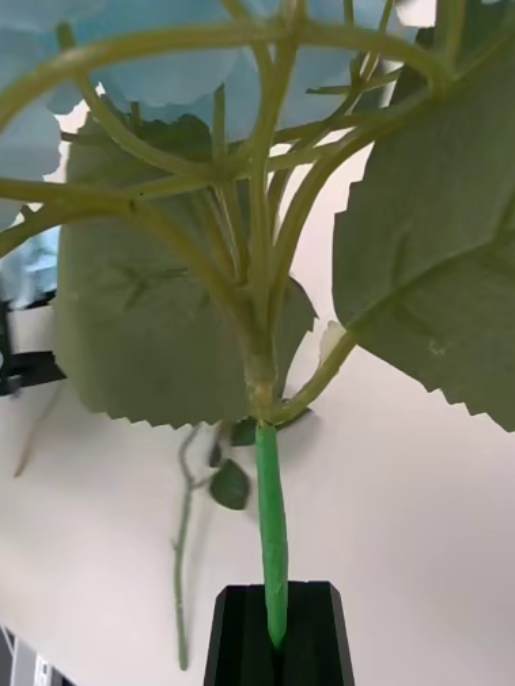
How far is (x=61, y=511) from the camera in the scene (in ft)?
1.74

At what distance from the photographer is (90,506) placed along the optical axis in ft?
1.68

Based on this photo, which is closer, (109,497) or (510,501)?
(510,501)

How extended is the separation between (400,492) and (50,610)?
0.37m

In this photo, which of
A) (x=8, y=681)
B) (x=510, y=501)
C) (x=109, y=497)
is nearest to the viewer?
(x=510, y=501)

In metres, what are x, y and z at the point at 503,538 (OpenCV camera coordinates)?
(0.166, 0.133, 0.358)

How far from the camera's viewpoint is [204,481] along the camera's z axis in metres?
0.46

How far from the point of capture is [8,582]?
1.826 ft

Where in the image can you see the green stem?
(271, 510)

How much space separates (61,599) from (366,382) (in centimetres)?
37.1

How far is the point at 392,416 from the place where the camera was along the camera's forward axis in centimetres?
39.4

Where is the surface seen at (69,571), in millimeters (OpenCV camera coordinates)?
(-182, 221, 521)

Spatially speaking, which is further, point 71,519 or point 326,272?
point 71,519

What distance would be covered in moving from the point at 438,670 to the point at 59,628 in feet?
1.17

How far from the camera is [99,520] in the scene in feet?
1.67

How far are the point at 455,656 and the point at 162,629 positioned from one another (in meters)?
0.25

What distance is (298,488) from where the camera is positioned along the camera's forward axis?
1.386ft

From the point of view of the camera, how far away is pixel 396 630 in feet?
1.26
